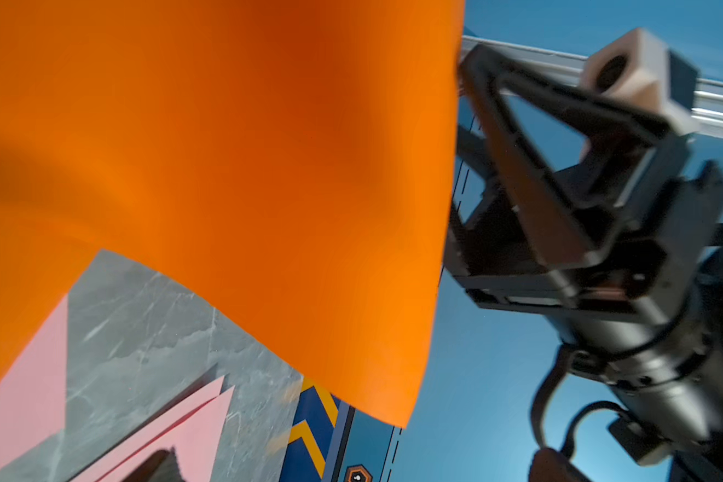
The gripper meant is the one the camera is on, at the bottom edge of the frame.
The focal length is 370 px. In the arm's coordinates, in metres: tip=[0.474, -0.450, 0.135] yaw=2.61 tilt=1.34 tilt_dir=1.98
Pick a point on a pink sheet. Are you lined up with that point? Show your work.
Pink sheet: pixel (20, 418)
Going straight down, the gripper lands at: (2, 345)
Offset right in the image ≈ -0.017 m (measured in the arm's xy plane; from this camera angle, the point appears right of the landing spot)
Offset up in the image ≈ -0.022 m
Image right, in the arm's axes = (cos(yaw), sin(yaw)) = (cos(2.61), sin(2.61)) = (-0.862, 0.507)
Image up, in the arm's axes = (-sin(yaw), cos(yaw)) = (-0.507, -0.862)
Move = offset right × image right + offset up × image up = -0.017 × (-0.862, 0.507) + (-0.022) × (-0.507, -0.862) = (0.026, 0.010) m
Goal = tip + move = (0.474, -0.450) + (0.026, 0.010) = (0.500, -0.440) m
Length of the move = √(0.026² + 0.010²) = 0.028 m
Lined up (within 0.02 m)? 0.028 ≥ 0.02, so no
